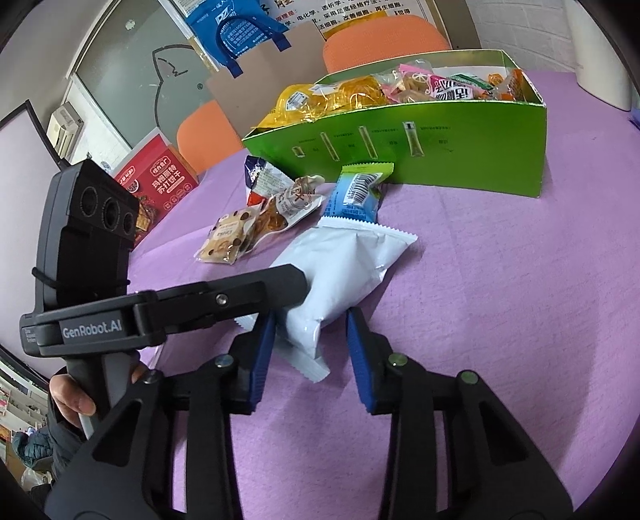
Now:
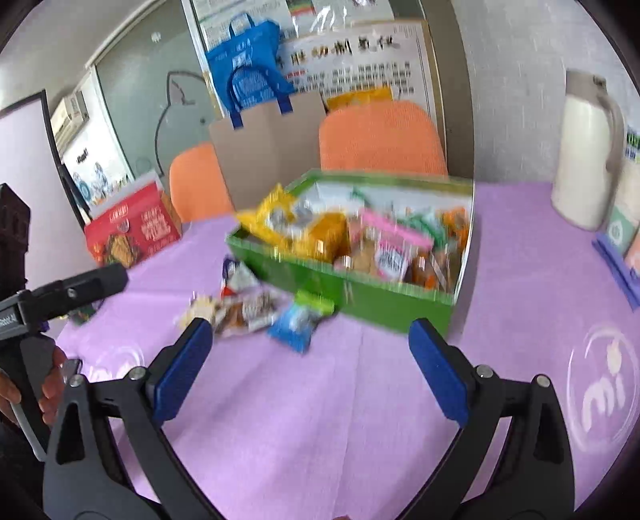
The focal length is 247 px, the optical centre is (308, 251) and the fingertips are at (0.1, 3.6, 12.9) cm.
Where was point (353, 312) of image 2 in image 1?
[421, 179]
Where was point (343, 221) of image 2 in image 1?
[375, 83]
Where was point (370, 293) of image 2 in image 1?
[443, 121]
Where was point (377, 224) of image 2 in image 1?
[422, 70]
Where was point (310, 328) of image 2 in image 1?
[374, 201]
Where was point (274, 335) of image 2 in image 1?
[327, 218]
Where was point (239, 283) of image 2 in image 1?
[268, 186]
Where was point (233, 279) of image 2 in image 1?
[259, 182]
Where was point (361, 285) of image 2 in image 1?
[431, 104]
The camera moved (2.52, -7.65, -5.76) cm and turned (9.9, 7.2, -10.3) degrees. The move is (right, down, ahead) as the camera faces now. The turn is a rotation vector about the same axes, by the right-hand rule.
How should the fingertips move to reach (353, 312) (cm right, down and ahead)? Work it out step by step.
Same point in image 1: (421, 179)
Lens distortion: too large to triangulate
Depth by eye ~ 23.6 cm
Right of the camera ~ 4.4 cm
Down from the camera ~ 6.0 cm
Offset = (right, down, depth) - fingertips = (4.4, 6.0, 23.6) - (0.1, 3.6, 12.9) = (4.3, 2.4, 10.7) cm
Would the fingertips close on that exact spot? no
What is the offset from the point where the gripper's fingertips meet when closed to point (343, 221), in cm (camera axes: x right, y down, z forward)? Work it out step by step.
Same point in image 1: (375, 83)
Lens distortion: too large to triangulate
Depth by eye ~ 27.2 cm
Right of the camera = (x - centre x) * depth / focal length = (343 - 308) * 27.2 / 247 = 3.9 cm
Down from the camera = (y - centre y) * depth / focal length = (221 - 251) * 27.2 / 247 = -3.3 cm
Offset = (right, down, depth) - fingertips = (3.9, -3.3, 27.2) - (0.1, 3.6, 12.9) = (3.8, -6.9, 14.3) cm
Would the fingertips close on that exact spot? no
